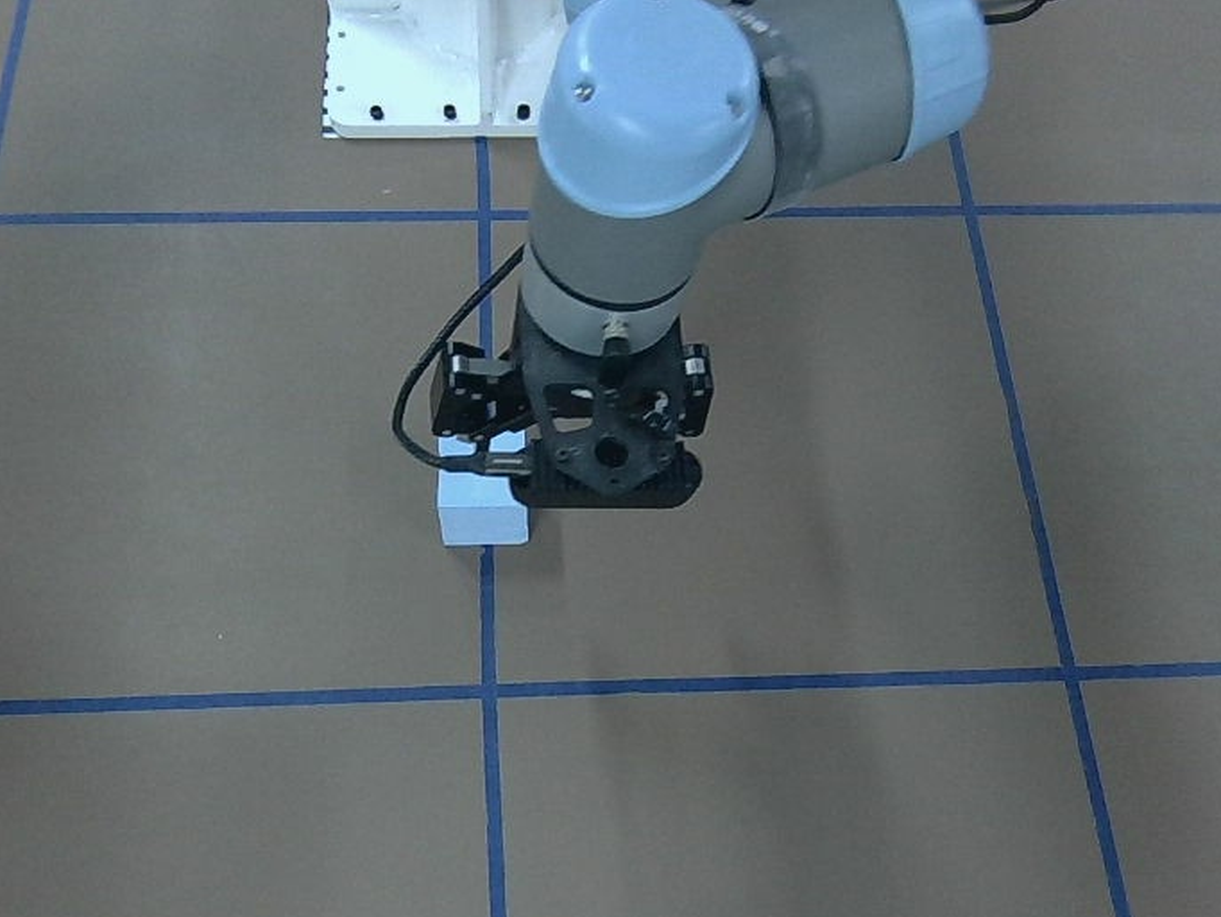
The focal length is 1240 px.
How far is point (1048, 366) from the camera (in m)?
0.967
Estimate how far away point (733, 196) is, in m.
0.476
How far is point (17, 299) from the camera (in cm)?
93.6
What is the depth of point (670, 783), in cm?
81.4
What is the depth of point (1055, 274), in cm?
100.5
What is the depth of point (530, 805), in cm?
80.5
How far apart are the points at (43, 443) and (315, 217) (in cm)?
27.5
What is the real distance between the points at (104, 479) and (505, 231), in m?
0.363
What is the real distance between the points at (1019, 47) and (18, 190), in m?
0.864
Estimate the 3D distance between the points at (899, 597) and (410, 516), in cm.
35.4
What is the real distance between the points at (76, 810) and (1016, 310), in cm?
78.2
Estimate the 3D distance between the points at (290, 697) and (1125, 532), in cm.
61.2
